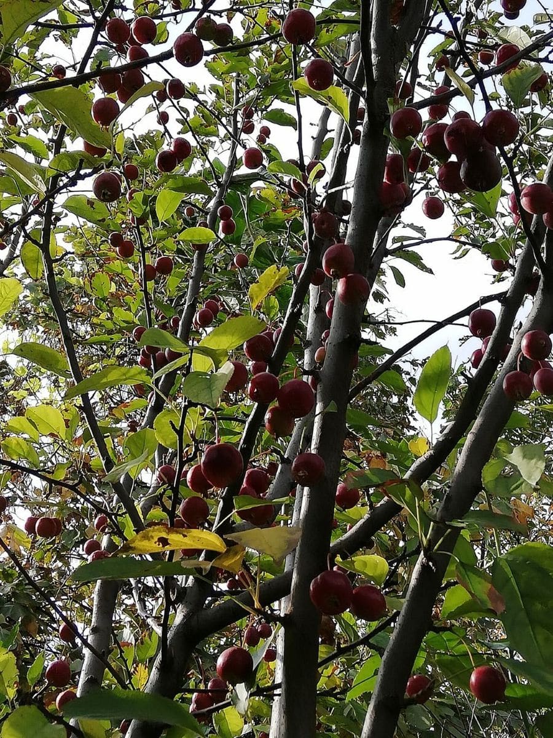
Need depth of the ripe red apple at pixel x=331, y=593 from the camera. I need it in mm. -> 642 millimeters
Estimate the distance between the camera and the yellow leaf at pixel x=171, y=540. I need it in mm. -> 582 millimeters
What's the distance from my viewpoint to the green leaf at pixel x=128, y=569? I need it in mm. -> 579 millimeters
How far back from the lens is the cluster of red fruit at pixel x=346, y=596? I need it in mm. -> 643 millimeters
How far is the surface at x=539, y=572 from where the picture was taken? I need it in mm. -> 606 millimeters
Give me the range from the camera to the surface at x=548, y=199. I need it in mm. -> 735 millimeters
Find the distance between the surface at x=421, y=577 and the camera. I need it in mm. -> 630 millimeters
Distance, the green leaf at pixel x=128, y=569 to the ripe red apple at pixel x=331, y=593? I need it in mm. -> 143 millimeters
